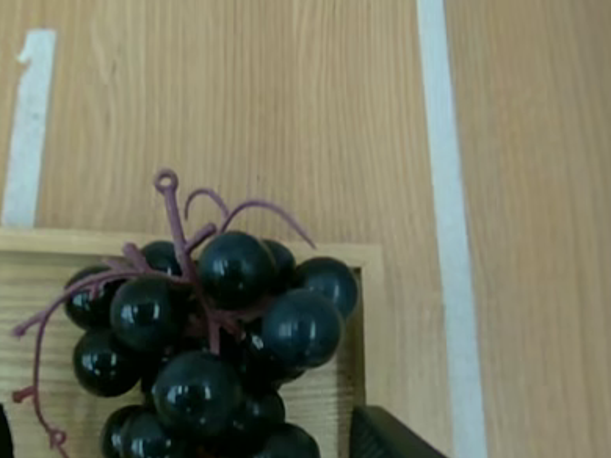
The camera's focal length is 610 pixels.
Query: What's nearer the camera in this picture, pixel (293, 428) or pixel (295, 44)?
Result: Of pixel (295, 44) and pixel (293, 428), the one nearer the lens is pixel (293, 428).
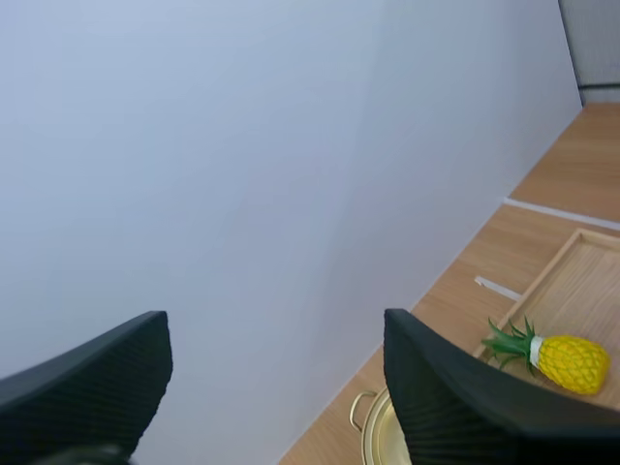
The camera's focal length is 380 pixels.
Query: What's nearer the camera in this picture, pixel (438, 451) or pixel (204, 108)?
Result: Of pixel (204, 108) and pixel (438, 451), the one nearer the lens is pixel (438, 451).
